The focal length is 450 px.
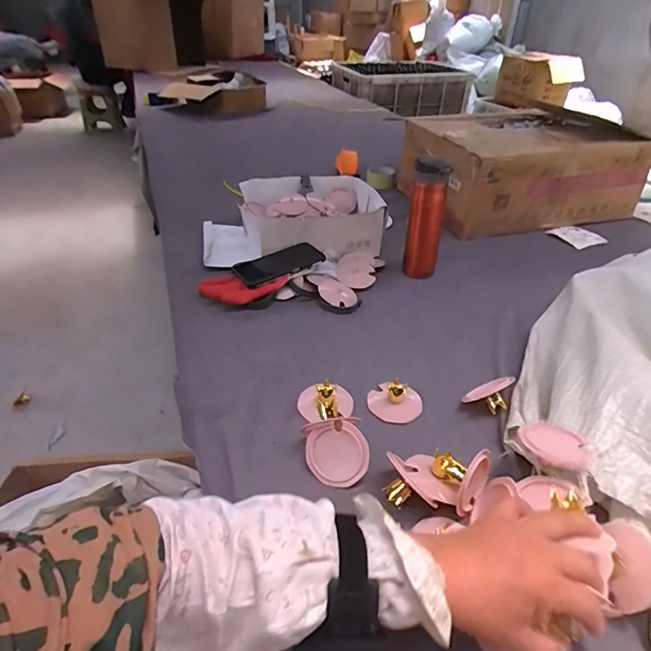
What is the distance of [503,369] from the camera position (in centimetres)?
69.3

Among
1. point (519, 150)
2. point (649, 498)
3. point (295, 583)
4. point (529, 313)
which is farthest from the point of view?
point (519, 150)

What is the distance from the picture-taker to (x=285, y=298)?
32.99 inches

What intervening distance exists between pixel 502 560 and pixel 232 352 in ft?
1.592

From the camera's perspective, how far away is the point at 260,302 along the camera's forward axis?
821 mm

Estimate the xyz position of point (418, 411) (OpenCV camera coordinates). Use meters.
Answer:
(0.129, 0.118, 0.623)

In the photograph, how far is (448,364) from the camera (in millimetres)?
700

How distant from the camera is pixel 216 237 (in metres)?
1.000

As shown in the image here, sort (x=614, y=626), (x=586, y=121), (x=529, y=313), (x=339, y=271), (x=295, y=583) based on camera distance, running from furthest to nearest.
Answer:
(x=586, y=121)
(x=339, y=271)
(x=529, y=313)
(x=614, y=626)
(x=295, y=583)

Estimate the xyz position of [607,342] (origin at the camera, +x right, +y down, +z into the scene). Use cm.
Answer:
(37.1, 2.2, 59.6)

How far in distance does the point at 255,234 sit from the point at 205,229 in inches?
5.37

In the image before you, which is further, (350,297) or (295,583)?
(350,297)

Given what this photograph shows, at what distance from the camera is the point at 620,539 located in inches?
17.11

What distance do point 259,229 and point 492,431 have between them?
1.964 feet

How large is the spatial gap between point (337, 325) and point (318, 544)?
1.535 feet

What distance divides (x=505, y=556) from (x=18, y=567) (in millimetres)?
304

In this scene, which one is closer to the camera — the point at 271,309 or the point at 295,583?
the point at 295,583

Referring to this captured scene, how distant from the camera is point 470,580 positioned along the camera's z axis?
1.043ft

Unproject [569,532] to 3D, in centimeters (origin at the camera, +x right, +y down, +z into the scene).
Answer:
(19.5, 16.5, 36.1)

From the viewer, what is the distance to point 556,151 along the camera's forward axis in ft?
3.505

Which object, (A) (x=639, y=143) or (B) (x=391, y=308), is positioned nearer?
(B) (x=391, y=308)

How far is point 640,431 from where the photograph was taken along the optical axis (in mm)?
494

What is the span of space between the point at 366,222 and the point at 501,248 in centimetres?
31.8
